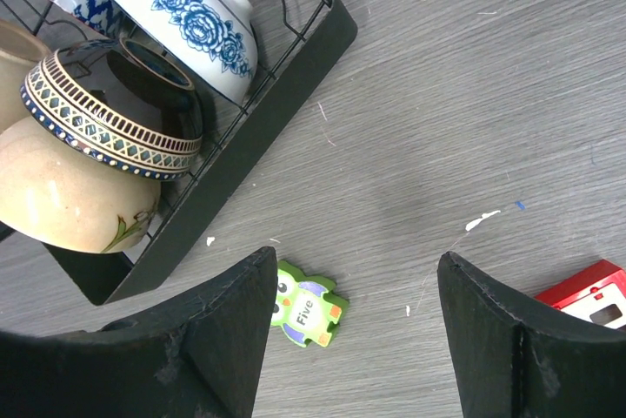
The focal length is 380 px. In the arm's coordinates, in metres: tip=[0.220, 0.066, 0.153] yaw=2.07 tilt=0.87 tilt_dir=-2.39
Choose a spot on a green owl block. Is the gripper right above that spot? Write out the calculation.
Green owl block: at (308, 308)
Where the gripper would land: (413, 230)
Offset right in the picture ~ -0.079 m
Offset up in the picture ~ -0.062 m
Picture right, in the arm's axes = (cos(yaw), sin(yaw)) = (cos(2.07), sin(2.07)) = (-0.479, 0.878)
Picture up, in the arm's axes = (-sin(yaw), cos(yaw)) = (-0.878, -0.479)
Move = offset right * picture right + offset up * picture up = -0.079 * (-0.479, 0.878) + (-0.062) * (-0.878, -0.479) = (0.092, -0.040) m
Target = tip + move = (0.220, 0.066) + (0.092, -0.040) = (0.312, 0.026) m
Distance to move = sqrt(0.092**2 + (-0.040)**2) = 0.100 m
Lined up (within 0.02 m)? 0.100 >= 0.02, so no
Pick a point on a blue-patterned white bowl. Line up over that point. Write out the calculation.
Blue-patterned white bowl: at (103, 19)
Where the gripper would land: (413, 230)
Offset right in the picture ~ -0.241 m
Offset up in the picture ~ 0.168 m
Picture right, in the arm's axes = (cos(yaw), sin(yaw)) = (cos(2.07), sin(2.07)) = (-0.479, 0.878)
Picture up, in the arm's axes = (-sin(yaw), cos(yaw)) = (-0.878, -0.479)
Move = offset right * picture right + offset up * picture up = -0.241 * (-0.479, 0.878) + 0.168 * (-0.878, -0.479) = (-0.032, -0.292) m
Target = tip + move = (0.220, 0.066) + (-0.032, -0.292) = (0.188, -0.226) m
Distance to move = sqrt((-0.032)**2 + (-0.292)**2) = 0.294 m
Already lined up (within 0.02 m)? 0.294 >= 0.02, so no
